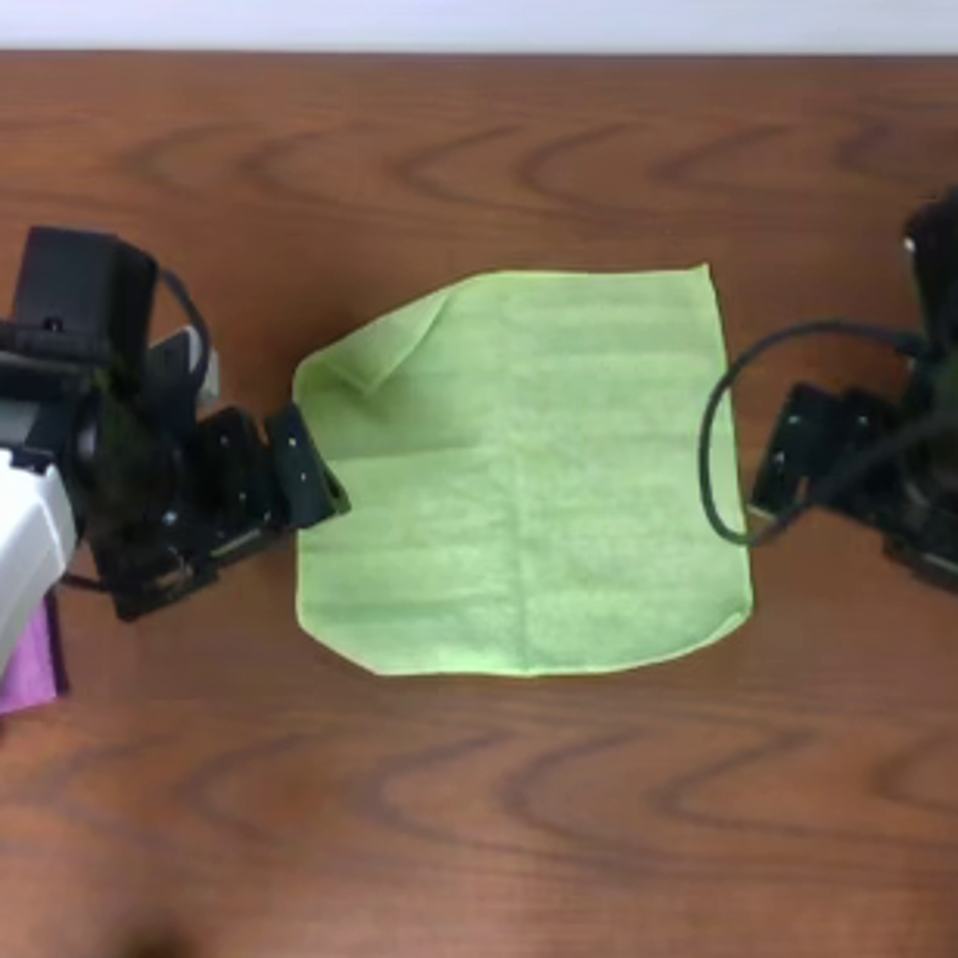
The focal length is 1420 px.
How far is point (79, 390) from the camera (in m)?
0.54
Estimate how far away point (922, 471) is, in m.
0.64
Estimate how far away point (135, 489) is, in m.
0.64
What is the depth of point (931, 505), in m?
0.65
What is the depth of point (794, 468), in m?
0.70
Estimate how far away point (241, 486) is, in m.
0.70
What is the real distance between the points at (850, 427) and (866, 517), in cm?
4.5
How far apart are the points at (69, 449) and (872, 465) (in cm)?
37.2
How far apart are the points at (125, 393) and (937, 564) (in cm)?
39.5
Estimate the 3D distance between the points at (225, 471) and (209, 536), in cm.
3.3
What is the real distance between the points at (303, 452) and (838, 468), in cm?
26.2
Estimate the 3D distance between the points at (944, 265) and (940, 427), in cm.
6.9
